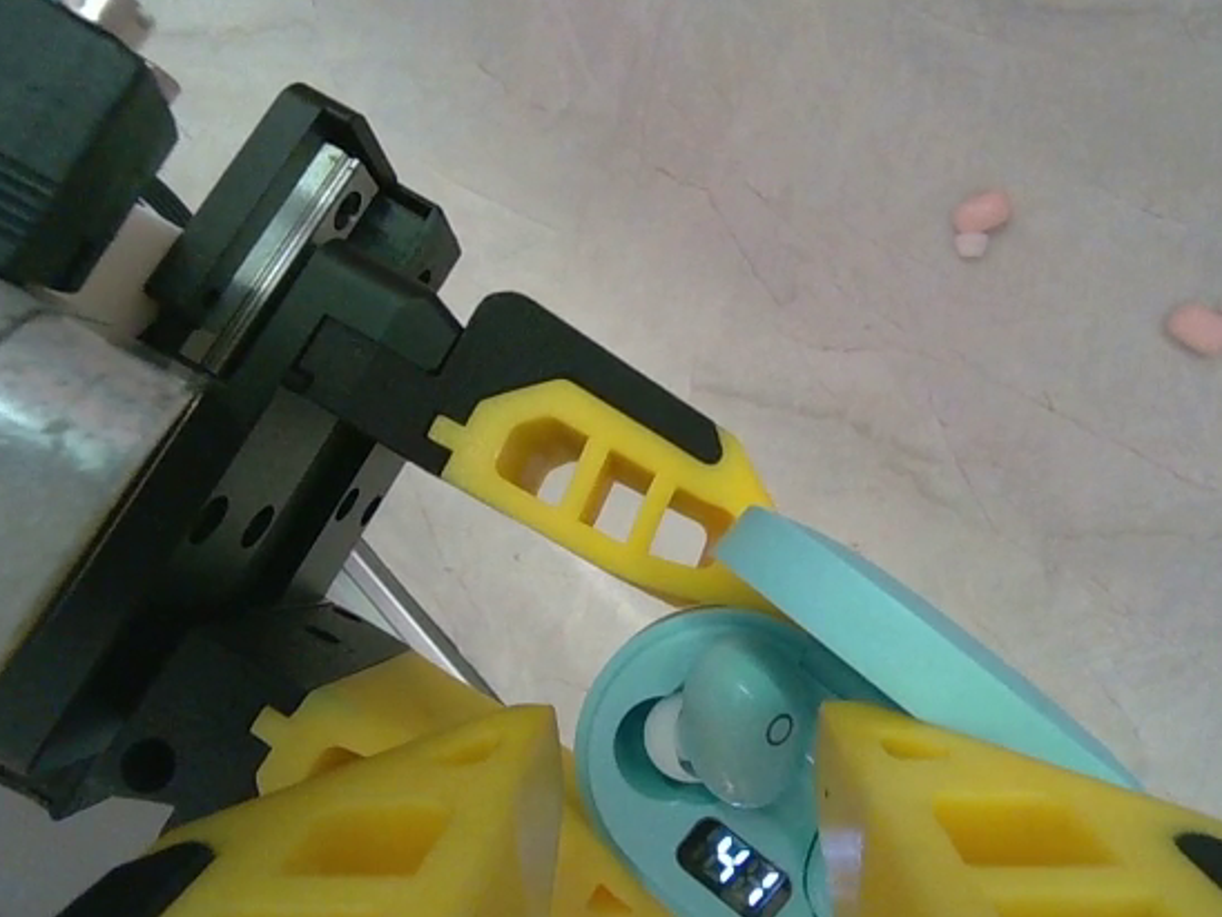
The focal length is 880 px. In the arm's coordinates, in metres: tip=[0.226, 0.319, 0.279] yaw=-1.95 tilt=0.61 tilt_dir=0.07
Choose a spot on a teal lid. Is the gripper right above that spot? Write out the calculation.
Teal lid: at (913, 652)
Where the gripper would land: (726, 712)
Error right in the picture ≈ 0.023 m
Error up in the picture ≈ 0.011 m
Picture right, in the arm's axes = (cos(yaw), sin(yaw)) = (cos(-1.95), sin(-1.95)) = (-0.370, -0.929)
Picture up, in the arm's axes = (-sin(yaw), cos(yaw)) = (0.929, -0.370)
Move = error right × picture right + error up × picture up = 0.023 × (-0.370, -0.929) + 0.011 × (0.929, -0.370) = (0.002, -0.025) m
Target = tip + move = (0.226, 0.319) + (0.002, -0.025) = (0.228, 0.294) m
Distance to move = √(0.002² + (-0.025)²) = 0.025 m
Lined up (within 0.02 m)? 0.025 ≥ 0.02, so no
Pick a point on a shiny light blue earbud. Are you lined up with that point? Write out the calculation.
Shiny light blue earbud: at (750, 706)
Where the gripper would land: (726, 712)
Error right in the picture ≈ 0.003 m
Error up in the picture ≈ 0.001 m
Picture right, in the arm's axes = (cos(yaw), sin(yaw)) = (cos(-1.95), sin(-1.95)) = (-0.370, -0.929)
Picture up, in the arm's axes = (-sin(yaw), cos(yaw)) = (0.929, -0.370)
Move = error right × picture right + error up × picture up = 0.003 × (-0.370, -0.929) + 0.001 × (0.929, -0.370) = (0.000, -0.003) m
Target = tip + move = (0.226, 0.319) + (0.000, -0.003) = (0.226, 0.316) m
Distance to move = √(0.000² + (-0.003)²) = 0.003 m
Lined up (within 0.02 m)? 0.003 < 0.02, so yes
